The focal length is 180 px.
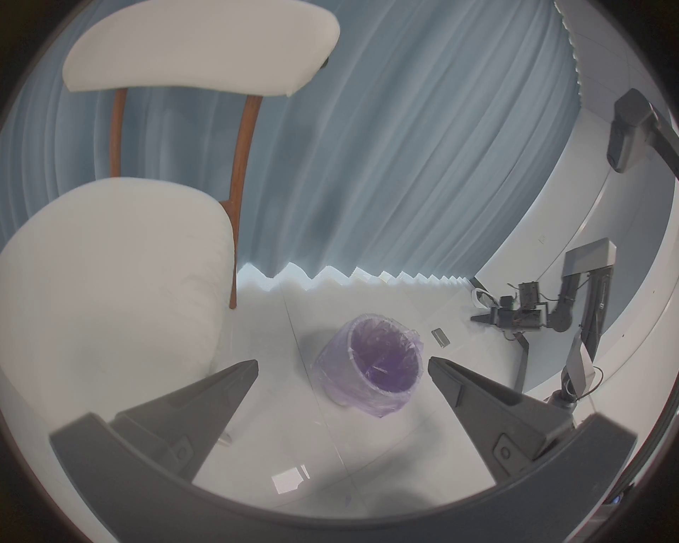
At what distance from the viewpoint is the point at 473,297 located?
1.651 m

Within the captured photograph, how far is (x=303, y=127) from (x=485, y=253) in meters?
2.008

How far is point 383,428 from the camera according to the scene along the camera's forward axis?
1.581 feet

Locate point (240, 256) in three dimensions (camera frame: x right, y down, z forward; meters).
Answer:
(-0.376, -0.061, 0.643)

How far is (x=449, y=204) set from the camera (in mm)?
883

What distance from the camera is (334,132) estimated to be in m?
0.477

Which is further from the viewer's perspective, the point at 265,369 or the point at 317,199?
the point at 317,199

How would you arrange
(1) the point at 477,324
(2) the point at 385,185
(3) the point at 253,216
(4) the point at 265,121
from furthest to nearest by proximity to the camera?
(1) the point at 477,324, (2) the point at 385,185, (3) the point at 253,216, (4) the point at 265,121

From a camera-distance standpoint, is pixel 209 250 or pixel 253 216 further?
pixel 253 216

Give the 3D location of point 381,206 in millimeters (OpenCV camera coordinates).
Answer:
(182, -282, 755)

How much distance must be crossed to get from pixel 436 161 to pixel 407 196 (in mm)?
216

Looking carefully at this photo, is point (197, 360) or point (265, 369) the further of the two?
point (265, 369)

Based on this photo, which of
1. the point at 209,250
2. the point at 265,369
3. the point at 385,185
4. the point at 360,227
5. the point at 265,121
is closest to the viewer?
the point at 209,250

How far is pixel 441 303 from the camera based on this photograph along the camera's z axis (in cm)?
129.0

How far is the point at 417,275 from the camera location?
1.451 meters

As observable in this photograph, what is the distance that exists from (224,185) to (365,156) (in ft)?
1.471

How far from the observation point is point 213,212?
0.782 ft

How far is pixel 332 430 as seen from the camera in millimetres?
432

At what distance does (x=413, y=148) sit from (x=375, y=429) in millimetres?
1013

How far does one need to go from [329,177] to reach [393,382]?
684 millimetres

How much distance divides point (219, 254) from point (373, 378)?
0.507m

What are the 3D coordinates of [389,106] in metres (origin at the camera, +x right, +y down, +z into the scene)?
(0.153, -0.503, 0.427)

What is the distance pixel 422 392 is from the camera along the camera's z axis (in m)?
0.642
